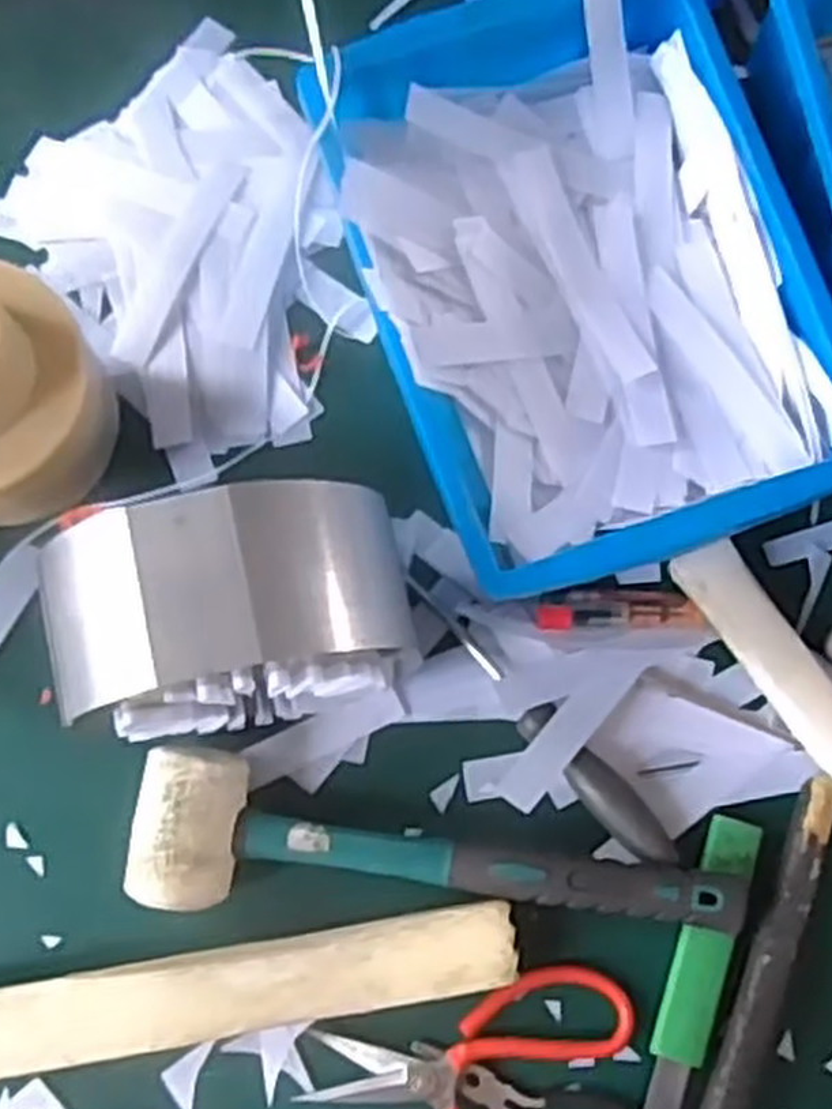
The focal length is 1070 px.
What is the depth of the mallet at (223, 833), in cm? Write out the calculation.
Edge pixels: (125, 853), (747, 877)
True size ≈ 29.6 cm
Size in pixels = √((747 − 125)² + (877 − 853)²) = 622 px
Depth = focal length × true size / size in pixels = 1070 × 29.6 / 622 = 50.9 cm
